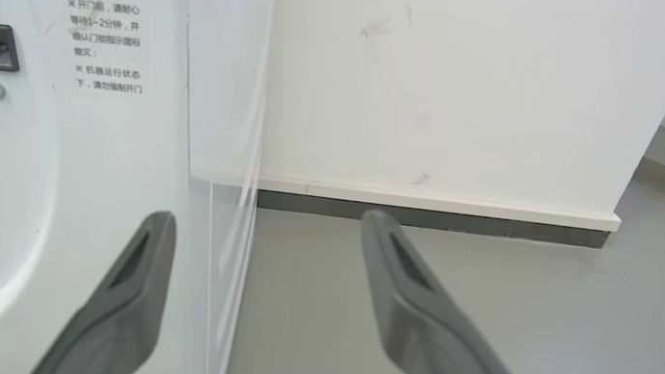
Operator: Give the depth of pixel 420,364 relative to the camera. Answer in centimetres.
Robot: 8.2
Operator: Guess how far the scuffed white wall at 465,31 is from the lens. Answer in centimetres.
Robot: 79.8
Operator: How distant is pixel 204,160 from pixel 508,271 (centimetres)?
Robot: 77.7
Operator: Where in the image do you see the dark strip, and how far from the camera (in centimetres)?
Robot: 436,220, 97.8 cm
